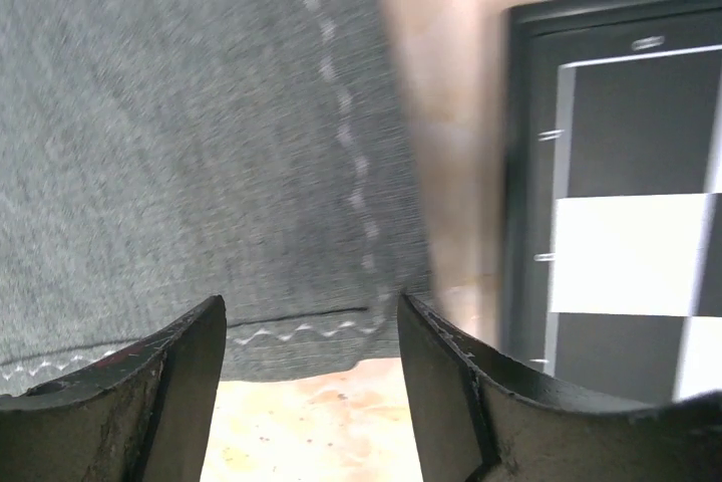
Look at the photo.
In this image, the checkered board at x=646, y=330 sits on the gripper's right.
